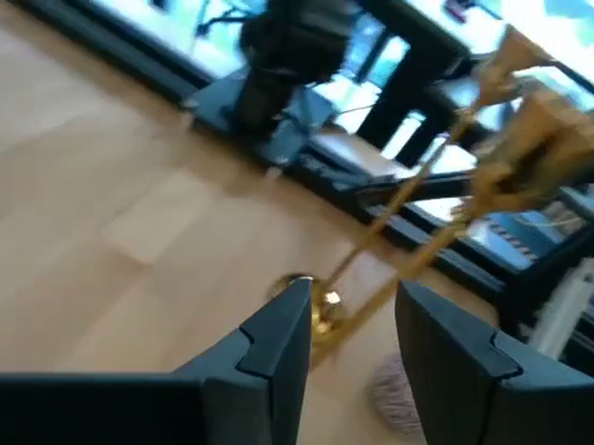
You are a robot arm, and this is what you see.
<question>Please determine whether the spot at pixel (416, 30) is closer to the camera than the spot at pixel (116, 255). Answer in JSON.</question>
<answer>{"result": false}</answer>
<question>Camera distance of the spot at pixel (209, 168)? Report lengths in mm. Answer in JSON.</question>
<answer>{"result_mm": 401}</answer>
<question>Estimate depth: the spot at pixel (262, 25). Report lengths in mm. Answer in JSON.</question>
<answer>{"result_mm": 359}</answer>
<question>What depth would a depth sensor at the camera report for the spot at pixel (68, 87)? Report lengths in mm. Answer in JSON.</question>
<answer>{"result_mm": 391}</answer>
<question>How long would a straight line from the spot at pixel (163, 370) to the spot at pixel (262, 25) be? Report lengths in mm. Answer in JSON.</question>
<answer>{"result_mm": 293}</answer>
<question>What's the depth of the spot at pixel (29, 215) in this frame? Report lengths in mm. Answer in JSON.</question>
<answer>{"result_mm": 284}</answer>
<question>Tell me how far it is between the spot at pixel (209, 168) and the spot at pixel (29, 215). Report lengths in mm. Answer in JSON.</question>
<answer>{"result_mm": 161}</answer>
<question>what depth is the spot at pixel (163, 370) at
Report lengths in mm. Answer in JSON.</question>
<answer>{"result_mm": 253}</answer>
